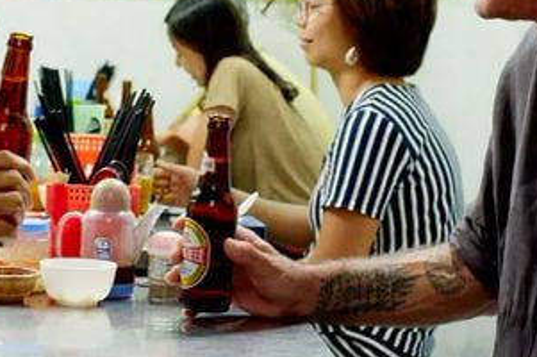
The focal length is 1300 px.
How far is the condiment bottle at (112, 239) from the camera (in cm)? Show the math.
Edges: (109, 178), (109, 298)
True span ≈ 18.6 cm
Apparent span = 298 - 178 = 120 px
Distance from the camera = focal length · true span / apparent span = 1300 · 18.6 / 120 = 201.5 cm
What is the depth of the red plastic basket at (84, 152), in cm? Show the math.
Edges: (87, 133), (88, 177)
True span ≈ 9.6 cm
Apparent span = √((88 - 87)² + (177 - 133)²) = 44 px
Distance from the camera = focal length · true span / apparent span = 1300 · 9.6 / 44 = 283.6 cm
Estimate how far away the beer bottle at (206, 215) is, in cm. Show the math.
Edges: (214, 115), (201, 314)
True span ≈ 28.8 cm
Apparent span = √((214 - 201)² + (314 - 115)²) = 199 px
Distance from the camera = focal length · true span / apparent span = 1300 · 28.8 / 199 = 188.1 cm
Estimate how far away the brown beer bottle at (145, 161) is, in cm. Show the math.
Edges: (151, 110), (142, 212)
True span ≈ 25.0 cm
Apparent span = √((151 - 142)² + (212 - 110)²) = 102 px
Distance from the camera = focal length · true span / apparent span = 1300 · 25.0 / 102 = 318.6 cm
